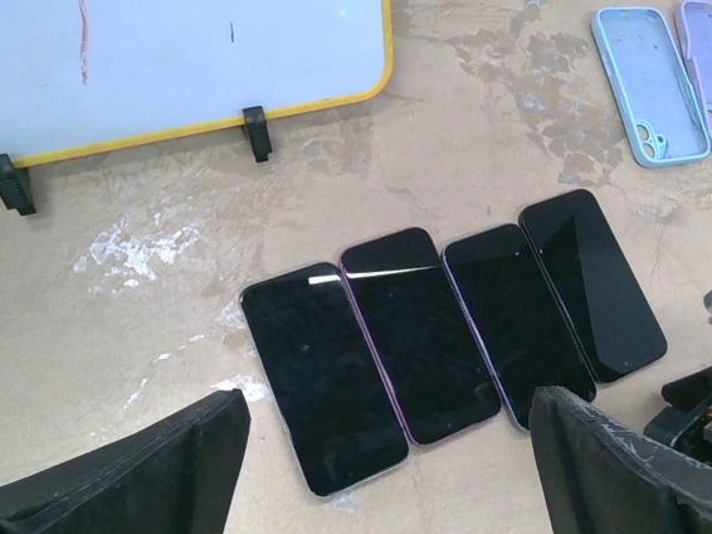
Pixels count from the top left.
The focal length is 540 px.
What distance lies between the whiteboard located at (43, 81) and the tips of the gripper (millimetres)? -> 297
How far apart sideways are the gripper tips and the blue case located at (661, 113), and in what direction (millimetres)? Positive means right. -> +221
How far sideways must you move the gripper to be aligned with the phone located at (327, 387) (millimetres)? Use signs: + is right. -> -52
How far ahead of the fingertips is the blue case located at (661, 113), measured along the gripper's pointing direction (millimetres)? -> 362
